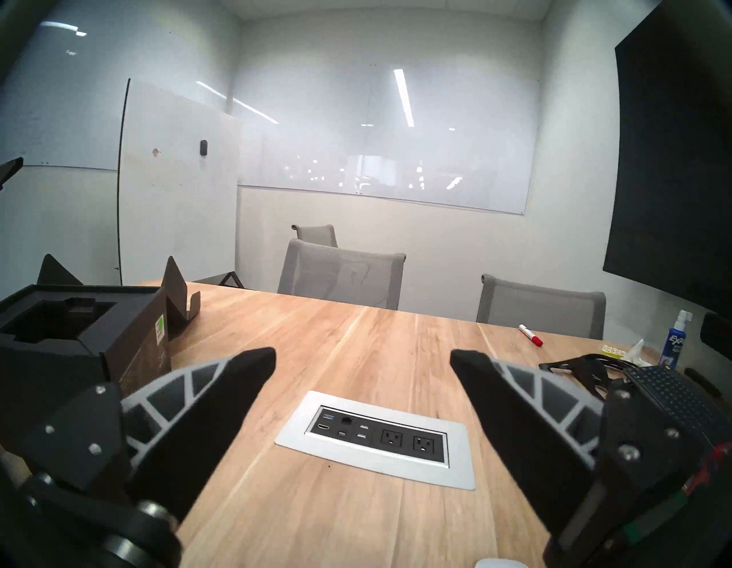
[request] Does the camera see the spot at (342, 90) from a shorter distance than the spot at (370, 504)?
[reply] No
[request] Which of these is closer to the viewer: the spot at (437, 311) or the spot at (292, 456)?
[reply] spot at (292, 456)
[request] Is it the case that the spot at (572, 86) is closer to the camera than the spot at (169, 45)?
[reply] Yes
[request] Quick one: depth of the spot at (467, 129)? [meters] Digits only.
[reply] 2.27
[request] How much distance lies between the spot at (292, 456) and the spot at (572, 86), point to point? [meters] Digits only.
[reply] 2.36
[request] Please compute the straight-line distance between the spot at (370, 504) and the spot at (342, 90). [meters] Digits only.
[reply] 2.93
